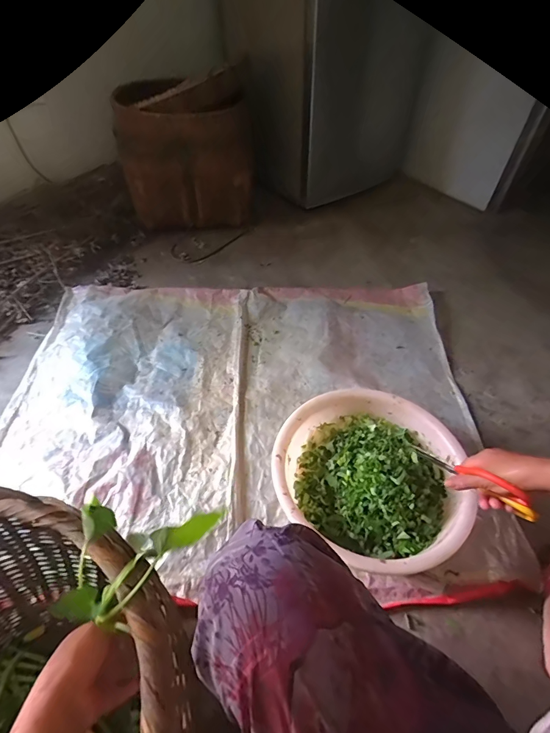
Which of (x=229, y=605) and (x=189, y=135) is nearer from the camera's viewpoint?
(x=229, y=605)

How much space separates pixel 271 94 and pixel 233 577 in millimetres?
1633

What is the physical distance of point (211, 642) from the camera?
28.7 centimetres

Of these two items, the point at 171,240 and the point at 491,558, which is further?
the point at 171,240

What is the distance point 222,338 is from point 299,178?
0.843m

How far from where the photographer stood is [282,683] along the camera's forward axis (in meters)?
0.258

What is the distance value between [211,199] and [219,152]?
15.5 centimetres

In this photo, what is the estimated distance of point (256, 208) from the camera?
1.508 metres

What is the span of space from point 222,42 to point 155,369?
132.2 cm

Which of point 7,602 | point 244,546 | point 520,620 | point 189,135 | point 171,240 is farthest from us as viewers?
point 171,240

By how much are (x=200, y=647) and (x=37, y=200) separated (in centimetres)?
153.0

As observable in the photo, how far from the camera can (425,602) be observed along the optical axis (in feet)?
2.228

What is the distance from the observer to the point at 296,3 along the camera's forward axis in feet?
3.683

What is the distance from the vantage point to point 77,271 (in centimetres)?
124.7

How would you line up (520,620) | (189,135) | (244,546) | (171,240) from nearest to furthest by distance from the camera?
(244,546)
(520,620)
(189,135)
(171,240)

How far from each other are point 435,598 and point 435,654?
1.319ft

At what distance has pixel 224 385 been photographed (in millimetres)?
975

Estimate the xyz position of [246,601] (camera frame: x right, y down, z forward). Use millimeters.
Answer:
(-21, 171, 277)

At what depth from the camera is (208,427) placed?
0.898m

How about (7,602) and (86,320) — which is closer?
(7,602)

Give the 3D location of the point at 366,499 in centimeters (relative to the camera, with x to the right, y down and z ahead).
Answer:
(16.7, 24.1, 69.0)

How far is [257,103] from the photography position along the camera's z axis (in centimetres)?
150.8

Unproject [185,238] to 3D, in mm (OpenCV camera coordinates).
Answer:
(-335, -478, 1413)
